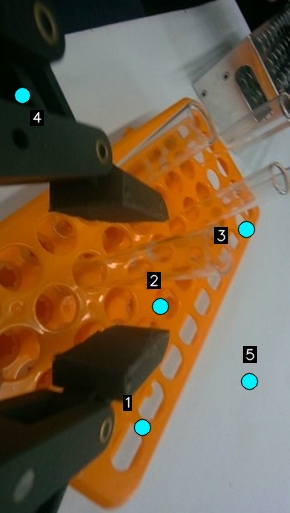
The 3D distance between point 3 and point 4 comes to 20 centimeters.
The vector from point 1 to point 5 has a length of 18 centimeters.
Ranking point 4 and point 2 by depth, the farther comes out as point 2.
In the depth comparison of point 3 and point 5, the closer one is point 3.
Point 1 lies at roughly 13 centimeters from the camera.
